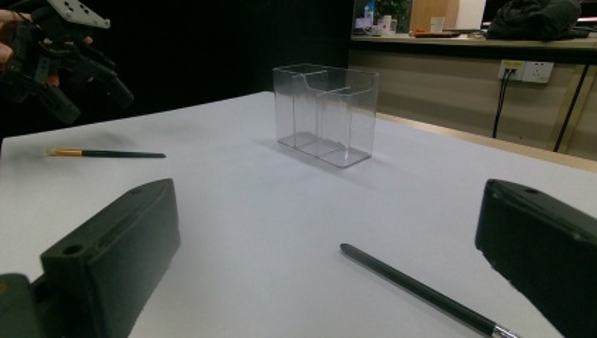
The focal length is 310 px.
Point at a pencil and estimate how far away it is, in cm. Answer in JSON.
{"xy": [434, 297], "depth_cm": 18.2}
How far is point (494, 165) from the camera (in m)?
0.35
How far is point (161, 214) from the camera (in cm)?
7.8
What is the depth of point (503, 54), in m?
1.23
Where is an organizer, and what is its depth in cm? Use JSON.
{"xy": [325, 95], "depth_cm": 33.0}
